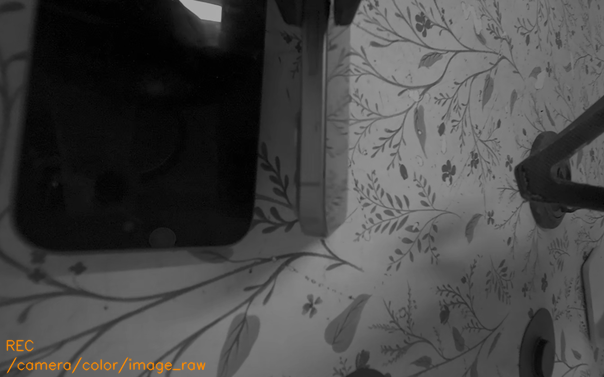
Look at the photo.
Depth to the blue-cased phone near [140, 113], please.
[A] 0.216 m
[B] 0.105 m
[B]
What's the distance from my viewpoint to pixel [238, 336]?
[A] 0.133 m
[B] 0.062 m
[A]
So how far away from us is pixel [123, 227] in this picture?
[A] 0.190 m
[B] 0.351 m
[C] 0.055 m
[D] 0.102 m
[D]
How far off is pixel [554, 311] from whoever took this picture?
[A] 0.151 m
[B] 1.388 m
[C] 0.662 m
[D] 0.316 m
[D]
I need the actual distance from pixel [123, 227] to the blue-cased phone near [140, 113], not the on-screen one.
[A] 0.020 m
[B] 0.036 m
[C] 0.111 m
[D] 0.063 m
[B]
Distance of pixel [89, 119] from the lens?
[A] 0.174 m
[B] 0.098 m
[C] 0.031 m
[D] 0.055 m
[B]
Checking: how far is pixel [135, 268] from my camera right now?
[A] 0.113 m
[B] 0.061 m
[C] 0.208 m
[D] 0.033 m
[A]
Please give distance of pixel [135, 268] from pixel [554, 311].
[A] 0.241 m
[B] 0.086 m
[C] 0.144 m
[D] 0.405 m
[D]
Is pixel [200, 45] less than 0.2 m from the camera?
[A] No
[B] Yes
[B]
